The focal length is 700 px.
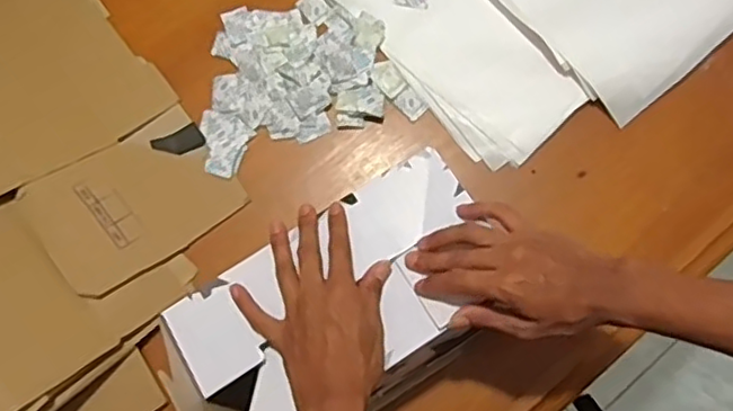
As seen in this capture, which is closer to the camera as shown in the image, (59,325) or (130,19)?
(59,325)

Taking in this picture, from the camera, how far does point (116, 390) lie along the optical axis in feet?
2.355

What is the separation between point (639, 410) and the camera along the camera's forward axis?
1427mm

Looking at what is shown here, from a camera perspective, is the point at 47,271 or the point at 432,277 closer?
the point at 432,277

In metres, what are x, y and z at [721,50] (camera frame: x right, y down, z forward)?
(0.395, -0.173, 0.745)

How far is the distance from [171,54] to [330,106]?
0.622ft

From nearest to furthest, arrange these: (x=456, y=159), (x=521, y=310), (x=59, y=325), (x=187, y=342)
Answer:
1. (x=521, y=310)
2. (x=187, y=342)
3. (x=59, y=325)
4. (x=456, y=159)

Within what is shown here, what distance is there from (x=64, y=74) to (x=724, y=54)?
72.0 centimetres

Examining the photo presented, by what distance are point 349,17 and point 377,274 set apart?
1.062 ft

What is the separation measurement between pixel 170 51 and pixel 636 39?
51.0 cm

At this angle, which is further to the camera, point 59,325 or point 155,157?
point 155,157

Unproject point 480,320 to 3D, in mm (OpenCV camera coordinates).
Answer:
(92, 91, 557)

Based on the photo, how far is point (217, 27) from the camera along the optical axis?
0.786m

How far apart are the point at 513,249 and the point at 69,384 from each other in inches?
16.75

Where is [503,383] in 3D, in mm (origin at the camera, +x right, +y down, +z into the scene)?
(170, 219, 864)

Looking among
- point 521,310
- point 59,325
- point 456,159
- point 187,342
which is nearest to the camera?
point 521,310

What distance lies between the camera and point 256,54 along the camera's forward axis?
76.1 centimetres

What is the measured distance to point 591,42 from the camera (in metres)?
0.731

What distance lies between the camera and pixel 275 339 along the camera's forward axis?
59.3cm

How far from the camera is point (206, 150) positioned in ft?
2.479

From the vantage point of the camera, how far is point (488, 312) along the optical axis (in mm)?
554

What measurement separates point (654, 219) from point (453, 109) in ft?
0.797

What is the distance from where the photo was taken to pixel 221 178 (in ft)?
2.454
